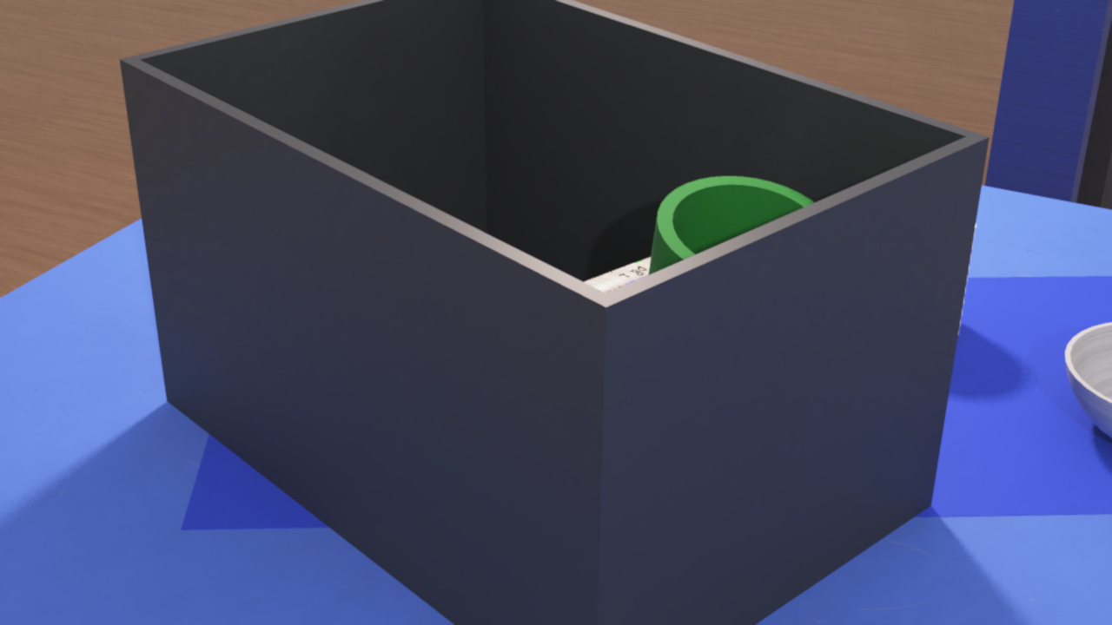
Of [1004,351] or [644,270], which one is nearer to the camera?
[644,270]

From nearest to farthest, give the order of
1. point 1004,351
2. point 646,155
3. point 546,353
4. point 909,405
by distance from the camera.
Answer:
point 546,353 < point 909,405 < point 646,155 < point 1004,351

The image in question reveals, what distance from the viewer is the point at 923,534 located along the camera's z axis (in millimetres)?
811

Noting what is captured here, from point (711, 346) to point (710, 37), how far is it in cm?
345.7

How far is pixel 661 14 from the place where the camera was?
4163 mm

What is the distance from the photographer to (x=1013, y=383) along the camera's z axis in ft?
3.11

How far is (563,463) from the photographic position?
62.7 cm

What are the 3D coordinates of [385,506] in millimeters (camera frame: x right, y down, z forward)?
(-86, 98, 756)

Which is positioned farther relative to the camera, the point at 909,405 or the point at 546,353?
the point at 909,405

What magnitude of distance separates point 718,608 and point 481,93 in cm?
42.4

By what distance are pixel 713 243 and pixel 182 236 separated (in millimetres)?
293

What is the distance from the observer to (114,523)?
0.81 m

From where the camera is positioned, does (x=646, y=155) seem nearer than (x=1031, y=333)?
Yes

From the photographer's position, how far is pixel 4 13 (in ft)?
13.53

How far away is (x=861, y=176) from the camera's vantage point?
2.573 ft

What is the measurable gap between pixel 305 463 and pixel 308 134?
21.8 centimetres

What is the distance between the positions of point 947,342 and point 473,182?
0.37m

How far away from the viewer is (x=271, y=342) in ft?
2.60

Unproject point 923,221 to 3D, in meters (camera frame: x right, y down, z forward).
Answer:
(0.175, -0.043, 0.713)

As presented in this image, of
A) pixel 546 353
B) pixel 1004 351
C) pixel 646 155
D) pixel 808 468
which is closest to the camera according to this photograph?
pixel 546 353

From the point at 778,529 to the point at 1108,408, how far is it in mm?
246

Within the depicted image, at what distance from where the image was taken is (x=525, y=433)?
0.64 meters

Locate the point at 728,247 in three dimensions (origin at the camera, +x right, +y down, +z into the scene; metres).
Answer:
(0.071, -0.027, 0.618)
